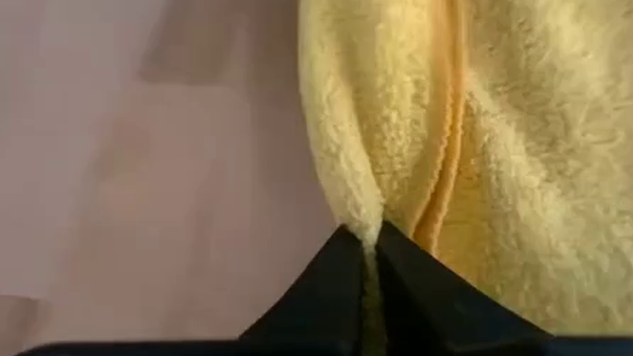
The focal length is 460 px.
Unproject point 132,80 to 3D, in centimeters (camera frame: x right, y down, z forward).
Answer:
(-4.7, -2.5, 11.8)

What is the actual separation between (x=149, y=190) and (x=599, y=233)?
10.6cm

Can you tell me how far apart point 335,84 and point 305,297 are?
5.7 cm

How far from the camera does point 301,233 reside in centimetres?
10.0

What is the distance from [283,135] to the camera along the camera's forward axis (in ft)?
0.35

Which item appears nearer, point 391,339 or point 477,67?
point 391,339

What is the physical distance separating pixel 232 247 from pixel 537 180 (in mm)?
73

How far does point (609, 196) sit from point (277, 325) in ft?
0.29

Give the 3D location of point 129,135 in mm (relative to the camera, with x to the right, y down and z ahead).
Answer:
(-47, -11, 115)

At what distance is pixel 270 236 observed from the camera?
100 mm

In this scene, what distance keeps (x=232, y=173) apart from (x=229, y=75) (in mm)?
26

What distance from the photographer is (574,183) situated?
10.9 centimetres

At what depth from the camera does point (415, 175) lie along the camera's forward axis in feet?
0.35

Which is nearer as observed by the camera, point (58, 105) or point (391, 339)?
point (391, 339)

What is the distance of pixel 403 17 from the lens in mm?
114

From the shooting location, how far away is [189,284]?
10.2cm

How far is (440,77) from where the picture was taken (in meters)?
0.11

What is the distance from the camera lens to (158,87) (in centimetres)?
11.6

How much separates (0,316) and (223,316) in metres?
0.06

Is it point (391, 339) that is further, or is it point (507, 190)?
point (507, 190)

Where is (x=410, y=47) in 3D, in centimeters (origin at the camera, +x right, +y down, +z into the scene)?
(2.3, -3.2, 11.3)
